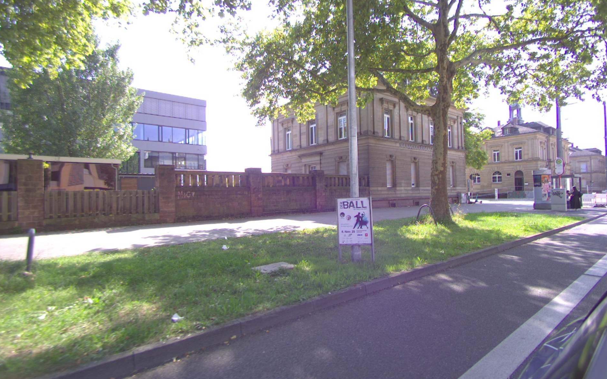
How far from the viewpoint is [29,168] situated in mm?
11226

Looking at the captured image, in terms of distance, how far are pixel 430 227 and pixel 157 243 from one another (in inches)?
338

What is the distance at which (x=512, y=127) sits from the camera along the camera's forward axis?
54.8m

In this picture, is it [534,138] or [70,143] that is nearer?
[70,143]

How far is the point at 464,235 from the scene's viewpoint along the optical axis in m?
9.44

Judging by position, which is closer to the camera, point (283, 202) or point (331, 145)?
point (283, 202)

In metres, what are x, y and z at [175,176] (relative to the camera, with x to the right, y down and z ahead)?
(-6.04, -0.57, 14.88)

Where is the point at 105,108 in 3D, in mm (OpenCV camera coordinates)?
(-14132, -5589, 22426)

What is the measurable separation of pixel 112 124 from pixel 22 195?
15.2 meters

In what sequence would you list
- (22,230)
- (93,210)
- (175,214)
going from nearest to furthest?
1. (22,230)
2. (93,210)
3. (175,214)

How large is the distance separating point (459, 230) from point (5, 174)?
54.1 ft

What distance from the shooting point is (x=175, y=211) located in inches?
572

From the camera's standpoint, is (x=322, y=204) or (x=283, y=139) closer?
(x=322, y=204)

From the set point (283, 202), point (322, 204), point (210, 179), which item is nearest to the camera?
point (210, 179)

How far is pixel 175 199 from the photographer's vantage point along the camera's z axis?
14.6 meters

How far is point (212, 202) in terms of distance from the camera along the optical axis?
15.7 m

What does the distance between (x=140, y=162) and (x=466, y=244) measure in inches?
1813

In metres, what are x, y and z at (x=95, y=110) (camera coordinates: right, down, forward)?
(-14.29, -5.21, 21.52)

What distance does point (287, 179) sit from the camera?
18.9 metres

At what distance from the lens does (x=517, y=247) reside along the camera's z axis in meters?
8.05

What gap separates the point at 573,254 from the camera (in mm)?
7150

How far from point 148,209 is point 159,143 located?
36.5 m

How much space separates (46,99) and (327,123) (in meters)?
20.2
